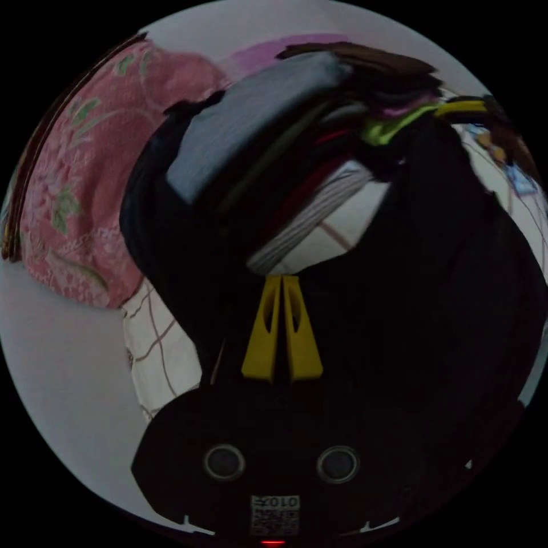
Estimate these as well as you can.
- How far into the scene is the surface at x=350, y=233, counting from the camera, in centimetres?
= 25.9
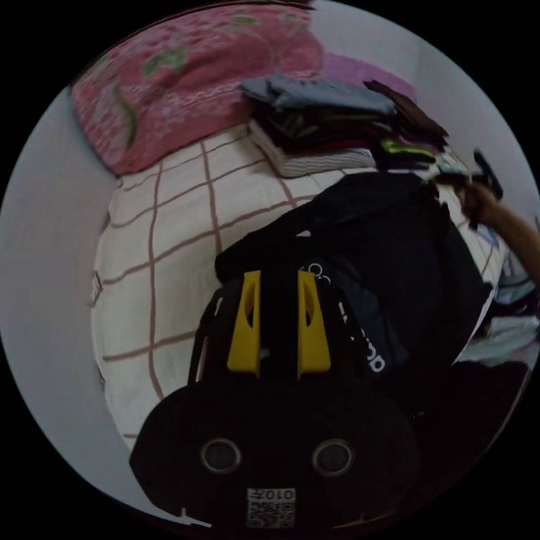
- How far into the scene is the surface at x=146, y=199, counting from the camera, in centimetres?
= 42.2
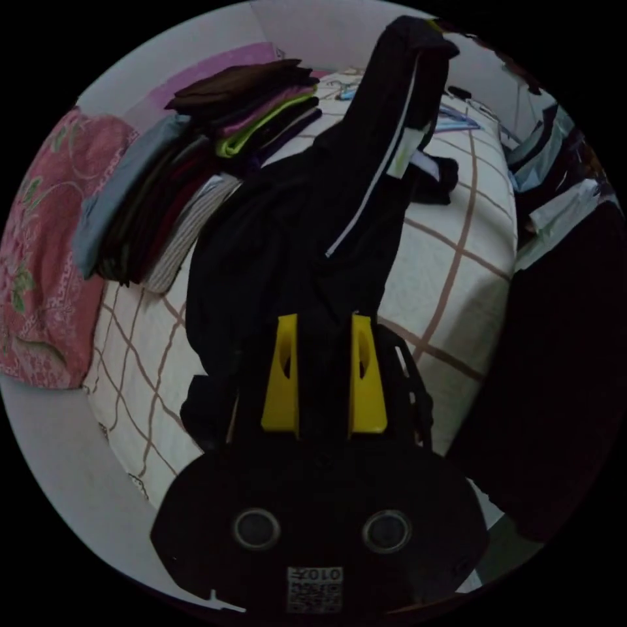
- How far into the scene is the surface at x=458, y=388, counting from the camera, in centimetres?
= 25.1
